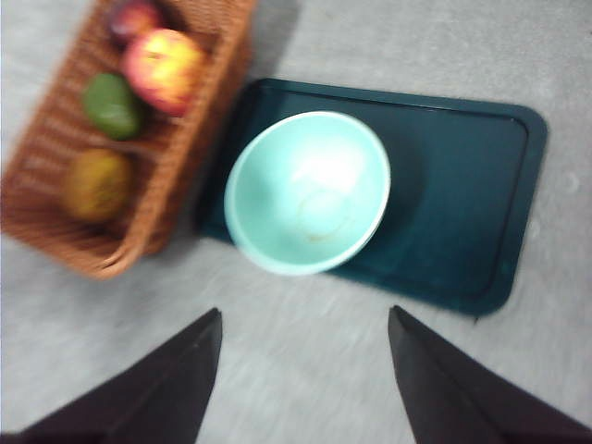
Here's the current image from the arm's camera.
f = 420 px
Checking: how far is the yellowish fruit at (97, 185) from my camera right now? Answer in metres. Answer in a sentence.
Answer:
The camera is separated from the yellowish fruit at (97, 185) by 0.367 meters.
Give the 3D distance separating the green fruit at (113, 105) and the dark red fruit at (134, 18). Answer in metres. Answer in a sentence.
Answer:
In the real scene, the green fruit at (113, 105) and the dark red fruit at (134, 18) are separated by 0.092 meters, point to point.
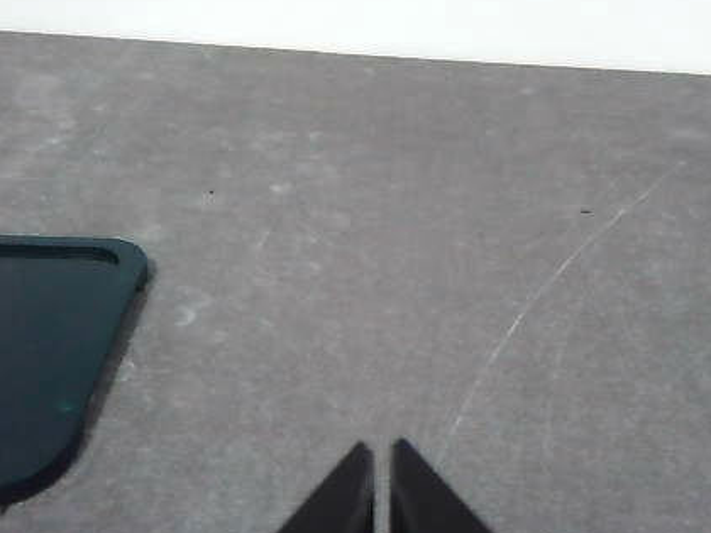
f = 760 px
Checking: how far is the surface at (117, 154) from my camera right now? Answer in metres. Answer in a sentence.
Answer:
The camera is separated from the surface at (117, 154) by 0.488 meters.
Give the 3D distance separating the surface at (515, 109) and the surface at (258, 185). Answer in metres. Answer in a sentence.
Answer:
In the real scene, the surface at (515, 109) and the surface at (258, 185) are separated by 0.241 meters, point to point.
